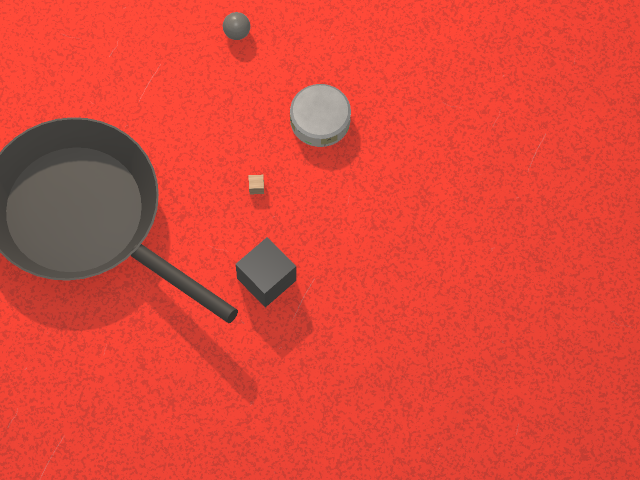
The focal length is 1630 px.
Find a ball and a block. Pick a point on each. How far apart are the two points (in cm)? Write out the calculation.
Ball: at (236, 26), depth: about 231.5 cm
Block: at (256, 184), depth: about 224.4 cm
Difference in the image plane: about 22.9 cm
Depth difference = 231.5 - 224.4 = 7.1 cm
Total distance = sqrt(difference in the image plane^2 + depth difference^2) = sqrt(22.9^2 + 7.1^2) = 24.0 cm
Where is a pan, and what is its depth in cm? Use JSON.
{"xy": [83, 205], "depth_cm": 224.8}
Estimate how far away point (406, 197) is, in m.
2.26
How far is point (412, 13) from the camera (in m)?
2.37
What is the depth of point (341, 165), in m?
2.28
